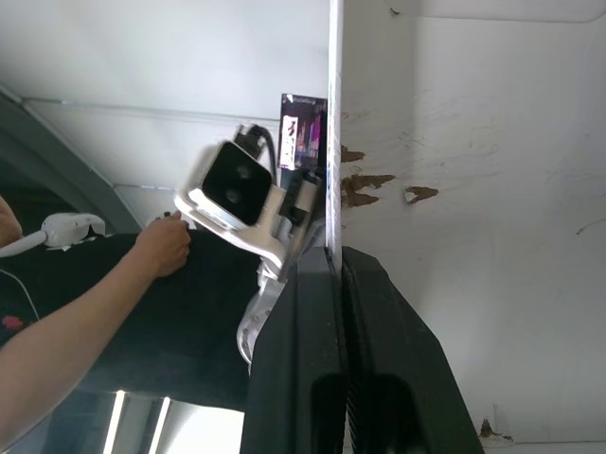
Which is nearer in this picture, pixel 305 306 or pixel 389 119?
pixel 305 306

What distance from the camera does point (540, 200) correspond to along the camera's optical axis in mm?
127

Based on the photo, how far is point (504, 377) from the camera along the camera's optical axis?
0.404 feet

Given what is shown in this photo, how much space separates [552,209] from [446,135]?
1.75 inches

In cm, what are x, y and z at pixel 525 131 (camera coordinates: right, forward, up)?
(8.1, 13.2, 3.4)

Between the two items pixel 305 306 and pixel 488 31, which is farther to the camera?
pixel 488 31

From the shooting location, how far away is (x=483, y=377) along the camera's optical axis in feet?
0.40

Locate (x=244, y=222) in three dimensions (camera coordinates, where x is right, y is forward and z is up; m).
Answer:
(-0.030, 0.211, 0.002)

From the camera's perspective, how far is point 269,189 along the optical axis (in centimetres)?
22.8

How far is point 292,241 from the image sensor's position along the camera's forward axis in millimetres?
223

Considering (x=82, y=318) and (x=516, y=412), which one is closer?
(x=516, y=412)

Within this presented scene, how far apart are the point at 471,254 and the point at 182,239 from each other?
2.131ft

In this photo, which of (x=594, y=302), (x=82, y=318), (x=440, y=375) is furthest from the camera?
(x=82, y=318)

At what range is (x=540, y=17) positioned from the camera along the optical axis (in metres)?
0.13

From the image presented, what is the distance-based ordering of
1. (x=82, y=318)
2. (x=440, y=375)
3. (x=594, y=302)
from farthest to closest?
(x=82, y=318) → (x=594, y=302) → (x=440, y=375)

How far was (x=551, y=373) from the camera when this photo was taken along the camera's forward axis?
0.12 m

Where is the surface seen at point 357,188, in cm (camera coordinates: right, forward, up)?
(1.9, 12.2, 1.2)

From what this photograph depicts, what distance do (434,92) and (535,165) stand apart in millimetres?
44

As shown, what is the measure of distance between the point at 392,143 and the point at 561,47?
0.07 m

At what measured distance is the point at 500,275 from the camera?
0.413ft

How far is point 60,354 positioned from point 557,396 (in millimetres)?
571

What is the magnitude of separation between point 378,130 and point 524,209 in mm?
57

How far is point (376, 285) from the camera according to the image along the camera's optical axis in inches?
2.94
